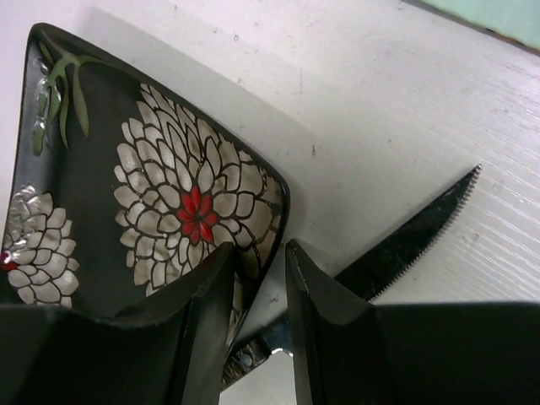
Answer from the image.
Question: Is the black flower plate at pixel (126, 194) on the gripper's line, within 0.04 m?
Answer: no

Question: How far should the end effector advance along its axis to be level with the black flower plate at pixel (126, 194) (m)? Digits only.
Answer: 0.049

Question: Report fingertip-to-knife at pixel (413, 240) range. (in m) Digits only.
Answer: 0.064

